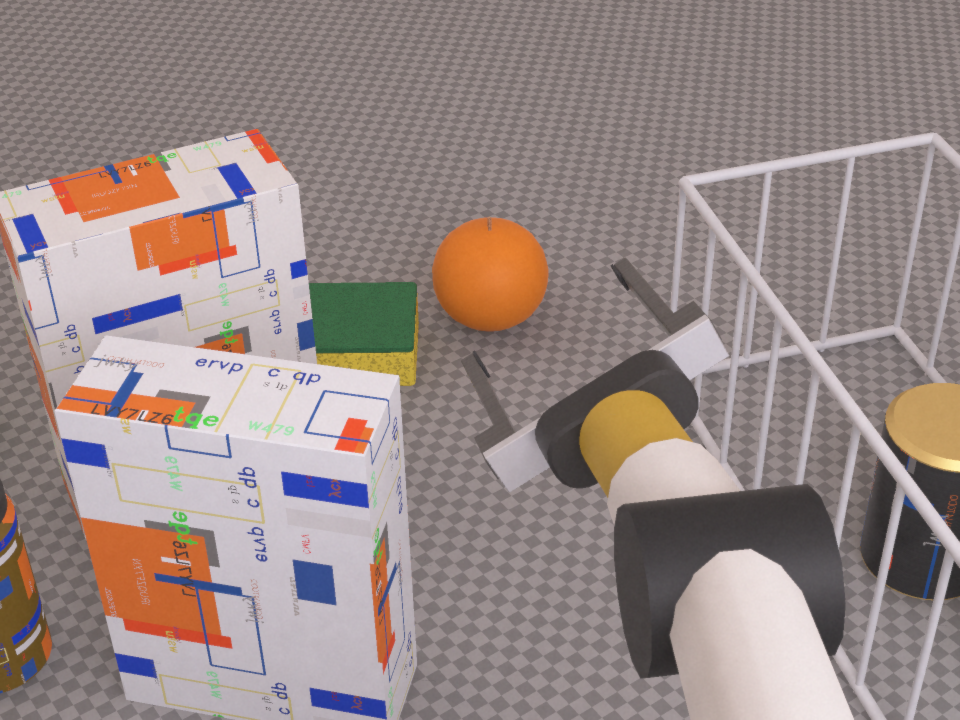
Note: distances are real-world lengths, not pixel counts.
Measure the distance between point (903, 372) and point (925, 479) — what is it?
232 millimetres

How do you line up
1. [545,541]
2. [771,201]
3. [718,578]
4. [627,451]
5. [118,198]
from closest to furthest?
[718,578], [627,451], [118,198], [545,541], [771,201]

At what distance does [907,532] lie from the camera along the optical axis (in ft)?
2.87

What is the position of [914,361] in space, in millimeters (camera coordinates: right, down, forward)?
(301, 1, 1074)

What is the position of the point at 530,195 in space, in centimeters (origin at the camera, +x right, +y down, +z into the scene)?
(4.1, -13.2, 124.4)

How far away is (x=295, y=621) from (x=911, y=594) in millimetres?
364

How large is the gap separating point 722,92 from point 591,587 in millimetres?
605

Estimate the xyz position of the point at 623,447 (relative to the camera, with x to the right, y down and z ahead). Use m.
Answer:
(0.061, 0.037, 0.661)

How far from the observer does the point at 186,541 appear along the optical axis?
75.8 centimetres

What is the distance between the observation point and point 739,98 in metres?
1.36

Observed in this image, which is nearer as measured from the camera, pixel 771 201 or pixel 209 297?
pixel 209 297

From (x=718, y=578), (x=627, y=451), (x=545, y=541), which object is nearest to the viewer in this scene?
(x=718, y=578)

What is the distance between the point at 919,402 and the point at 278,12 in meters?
0.85

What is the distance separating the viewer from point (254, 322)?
2.945 ft

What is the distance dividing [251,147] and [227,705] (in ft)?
1.02

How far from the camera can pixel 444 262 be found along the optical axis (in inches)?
42.20

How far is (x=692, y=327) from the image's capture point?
0.73 meters

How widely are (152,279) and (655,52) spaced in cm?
71.3

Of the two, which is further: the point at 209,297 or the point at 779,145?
the point at 779,145

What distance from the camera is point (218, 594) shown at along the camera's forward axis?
2.554ft

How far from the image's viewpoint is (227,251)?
2.825ft

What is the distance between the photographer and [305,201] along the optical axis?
124.3cm
